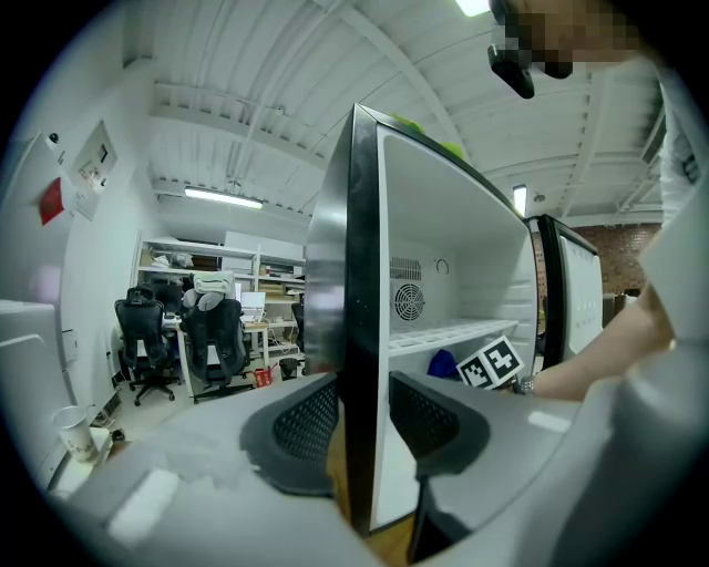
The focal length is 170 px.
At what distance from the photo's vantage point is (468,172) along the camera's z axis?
0.527ft

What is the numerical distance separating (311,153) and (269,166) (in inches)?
27.63

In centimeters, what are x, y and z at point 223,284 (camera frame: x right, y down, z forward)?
(-104.1, -3.1, 106.4)

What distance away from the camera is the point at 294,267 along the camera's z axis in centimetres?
345.4

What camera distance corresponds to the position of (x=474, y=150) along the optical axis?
1.494 meters

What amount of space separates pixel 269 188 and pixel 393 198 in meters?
3.218

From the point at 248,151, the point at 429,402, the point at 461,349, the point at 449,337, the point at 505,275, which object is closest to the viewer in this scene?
the point at 429,402

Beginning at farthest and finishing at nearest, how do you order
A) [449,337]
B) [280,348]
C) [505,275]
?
[280,348], [505,275], [449,337]

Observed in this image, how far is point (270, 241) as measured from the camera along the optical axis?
3613mm

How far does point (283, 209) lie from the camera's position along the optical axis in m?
3.119

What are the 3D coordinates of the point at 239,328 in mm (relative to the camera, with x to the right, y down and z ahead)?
(-1053, 352, 1259)

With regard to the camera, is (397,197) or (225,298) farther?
(225,298)

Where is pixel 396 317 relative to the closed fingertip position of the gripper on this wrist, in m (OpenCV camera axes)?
(0.066, 0.007, 0.231)

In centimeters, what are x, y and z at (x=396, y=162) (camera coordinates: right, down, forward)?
(3.6, -12.7, 14.4)

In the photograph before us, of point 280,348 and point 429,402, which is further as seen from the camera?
point 280,348

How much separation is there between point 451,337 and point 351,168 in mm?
206

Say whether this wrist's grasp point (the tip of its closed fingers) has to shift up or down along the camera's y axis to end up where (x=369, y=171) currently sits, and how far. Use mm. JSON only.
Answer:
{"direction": "up", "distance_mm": 136}

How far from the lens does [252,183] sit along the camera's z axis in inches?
88.06

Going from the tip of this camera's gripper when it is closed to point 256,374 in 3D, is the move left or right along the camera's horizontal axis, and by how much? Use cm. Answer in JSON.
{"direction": "left", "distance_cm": 127.2}

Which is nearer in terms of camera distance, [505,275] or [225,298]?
[505,275]

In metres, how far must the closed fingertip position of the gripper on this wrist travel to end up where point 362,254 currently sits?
0.075

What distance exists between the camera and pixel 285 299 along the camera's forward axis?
3003mm

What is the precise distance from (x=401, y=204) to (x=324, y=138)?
2203mm

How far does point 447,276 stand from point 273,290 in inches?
122.04

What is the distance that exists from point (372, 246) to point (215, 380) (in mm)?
1797

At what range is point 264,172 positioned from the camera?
204.1cm

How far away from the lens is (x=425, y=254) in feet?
1.306
